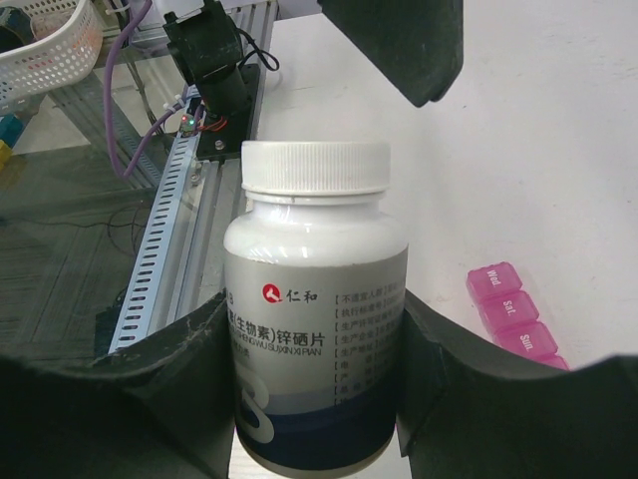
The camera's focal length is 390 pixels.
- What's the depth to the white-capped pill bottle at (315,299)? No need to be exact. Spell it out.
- eighty-eight millimetres
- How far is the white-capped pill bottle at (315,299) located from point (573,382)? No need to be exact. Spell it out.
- fifty-five millimetres
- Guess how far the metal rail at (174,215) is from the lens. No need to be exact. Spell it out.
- four hundred seventy-nine millimetres
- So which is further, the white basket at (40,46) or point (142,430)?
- the white basket at (40,46)
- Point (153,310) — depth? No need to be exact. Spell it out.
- four hundred five millimetres
